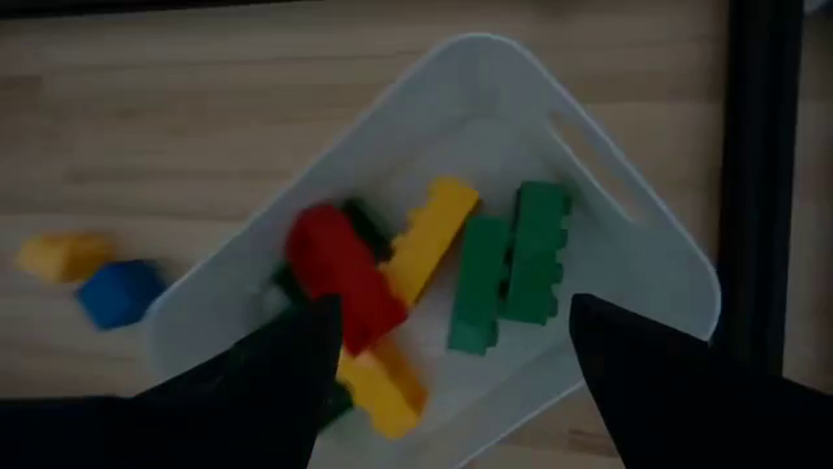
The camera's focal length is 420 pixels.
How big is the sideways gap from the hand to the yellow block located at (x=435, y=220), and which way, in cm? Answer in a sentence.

I'd say 0.3 cm to the left.

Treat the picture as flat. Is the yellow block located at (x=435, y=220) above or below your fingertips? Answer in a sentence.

In the picture, the yellow block located at (x=435, y=220) is above the fingertips.

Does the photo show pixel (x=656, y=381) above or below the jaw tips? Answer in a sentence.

Pixel (x=656, y=381) appears below the jaw tips in the photo.

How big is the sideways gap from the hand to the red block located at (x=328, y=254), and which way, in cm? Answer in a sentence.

I'd say 5.2 cm to the left.

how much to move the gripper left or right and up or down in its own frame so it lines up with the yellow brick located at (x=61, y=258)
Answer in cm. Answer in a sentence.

Move the gripper 22.0 cm to the left and 4.2 cm down.

